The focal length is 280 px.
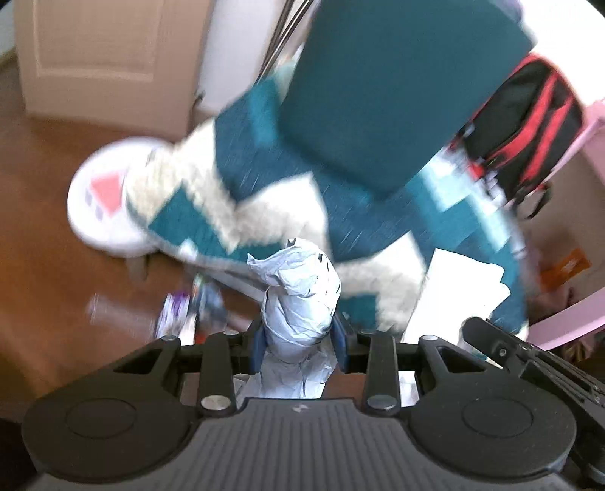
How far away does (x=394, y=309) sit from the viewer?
0.374 meters

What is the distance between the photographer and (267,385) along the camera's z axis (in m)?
0.127

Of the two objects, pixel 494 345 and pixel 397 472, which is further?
pixel 494 345

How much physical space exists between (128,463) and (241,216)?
31.6 cm

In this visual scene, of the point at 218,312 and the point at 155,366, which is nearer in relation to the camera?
the point at 155,366

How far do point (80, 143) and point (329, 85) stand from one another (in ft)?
2.820

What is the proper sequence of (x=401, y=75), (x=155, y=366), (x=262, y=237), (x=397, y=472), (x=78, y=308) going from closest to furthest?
(x=397, y=472)
(x=155, y=366)
(x=401, y=75)
(x=262, y=237)
(x=78, y=308)

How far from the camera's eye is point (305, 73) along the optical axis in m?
0.272

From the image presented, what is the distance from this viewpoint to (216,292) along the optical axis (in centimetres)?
58.7

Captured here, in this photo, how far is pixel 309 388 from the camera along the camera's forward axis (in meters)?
0.130

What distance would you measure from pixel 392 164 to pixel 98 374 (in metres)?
0.329

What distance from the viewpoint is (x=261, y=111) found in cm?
37.2

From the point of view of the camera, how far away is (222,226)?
369 millimetres

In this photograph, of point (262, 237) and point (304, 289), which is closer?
point (304, 289)

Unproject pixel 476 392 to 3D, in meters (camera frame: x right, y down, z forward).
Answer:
(0.045, 0.036, 0.055)

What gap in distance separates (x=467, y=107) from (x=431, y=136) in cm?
5.5

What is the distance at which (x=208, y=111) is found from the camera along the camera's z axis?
2.627ft

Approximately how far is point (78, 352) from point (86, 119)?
756 millimetres

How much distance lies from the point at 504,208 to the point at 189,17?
2.835 ft

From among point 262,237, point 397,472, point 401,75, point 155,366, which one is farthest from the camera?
point 262,237

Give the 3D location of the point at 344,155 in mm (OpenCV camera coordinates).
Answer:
(53, -112, 320)

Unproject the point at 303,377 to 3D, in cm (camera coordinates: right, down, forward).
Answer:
(0.2, 6.2, 12.8)

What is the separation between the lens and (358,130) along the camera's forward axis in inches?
11.37
